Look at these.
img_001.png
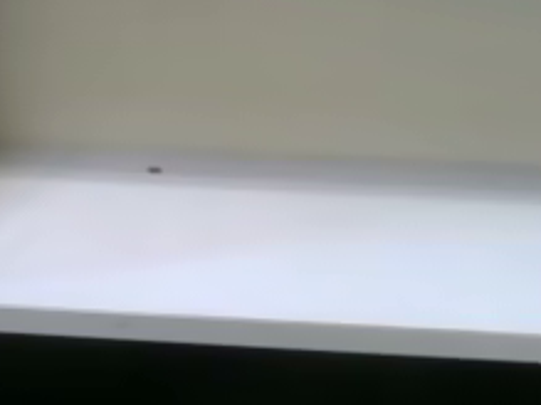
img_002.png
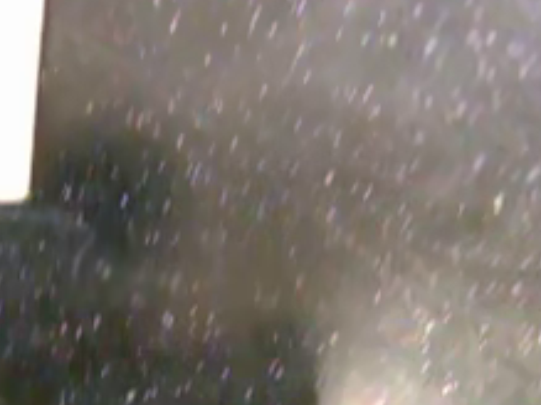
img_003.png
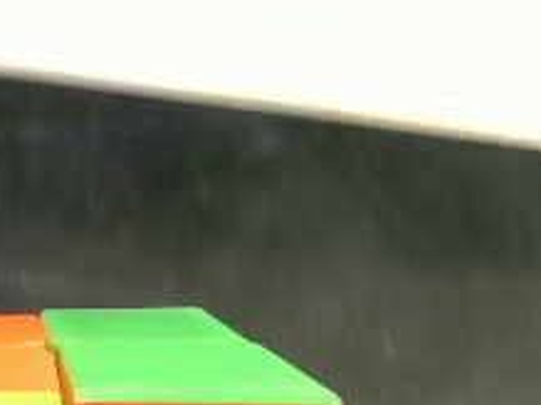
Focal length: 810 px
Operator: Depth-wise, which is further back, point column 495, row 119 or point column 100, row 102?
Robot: Point column 100, row 102.
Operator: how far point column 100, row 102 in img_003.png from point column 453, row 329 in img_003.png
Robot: 14.6cm.
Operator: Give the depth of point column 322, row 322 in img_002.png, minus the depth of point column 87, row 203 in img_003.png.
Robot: -13.0cm.
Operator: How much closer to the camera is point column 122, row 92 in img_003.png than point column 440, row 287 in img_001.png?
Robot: 8.0cm.
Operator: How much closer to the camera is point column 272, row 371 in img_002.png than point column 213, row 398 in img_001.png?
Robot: 27.0cm.
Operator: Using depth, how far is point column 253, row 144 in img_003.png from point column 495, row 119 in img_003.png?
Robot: 8.9cm.
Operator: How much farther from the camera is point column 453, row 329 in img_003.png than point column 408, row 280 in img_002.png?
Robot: 16.9cm.
